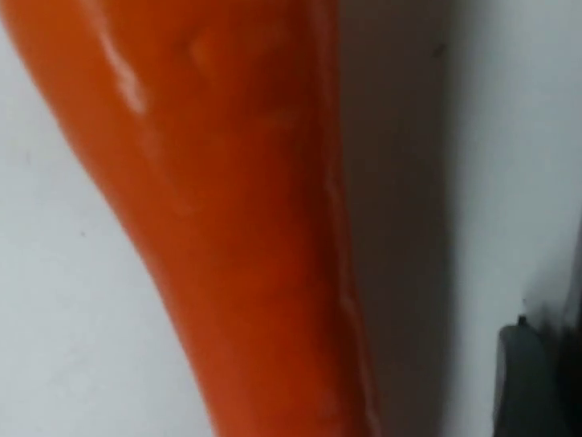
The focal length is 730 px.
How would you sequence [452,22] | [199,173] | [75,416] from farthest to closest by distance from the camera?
[75,416]
[452,22]
[199,173]

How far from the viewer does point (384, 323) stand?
0.13 meters

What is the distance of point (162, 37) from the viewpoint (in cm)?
7.9

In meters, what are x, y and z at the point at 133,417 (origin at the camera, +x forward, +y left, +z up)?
(0.148, 0.030, -0.039)

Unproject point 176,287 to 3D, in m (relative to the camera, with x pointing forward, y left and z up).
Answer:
(0.099, 0.015, -0.009)

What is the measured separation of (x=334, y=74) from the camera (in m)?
0.09

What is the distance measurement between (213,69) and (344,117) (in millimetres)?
41

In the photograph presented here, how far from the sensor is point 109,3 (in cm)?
7.6

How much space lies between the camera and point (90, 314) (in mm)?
141

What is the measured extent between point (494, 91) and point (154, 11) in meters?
0.06

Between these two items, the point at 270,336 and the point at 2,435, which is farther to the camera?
the point at 2,435

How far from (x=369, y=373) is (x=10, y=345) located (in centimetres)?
7.2

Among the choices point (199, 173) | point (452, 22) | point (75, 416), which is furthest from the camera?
point (75, 416)

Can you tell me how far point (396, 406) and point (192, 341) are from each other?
0.165 feet

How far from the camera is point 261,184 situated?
8.9cm

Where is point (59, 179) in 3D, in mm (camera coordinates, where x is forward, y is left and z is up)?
(132, 39, 7)

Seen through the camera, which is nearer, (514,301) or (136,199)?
(136,199)

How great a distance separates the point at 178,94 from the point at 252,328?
1.35 inches

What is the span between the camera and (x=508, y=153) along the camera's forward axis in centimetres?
11.6

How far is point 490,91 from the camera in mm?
113

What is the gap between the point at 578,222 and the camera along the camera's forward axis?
118 millimetres

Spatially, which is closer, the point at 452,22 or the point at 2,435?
the point at 452,22

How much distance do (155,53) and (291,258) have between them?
0.03 m
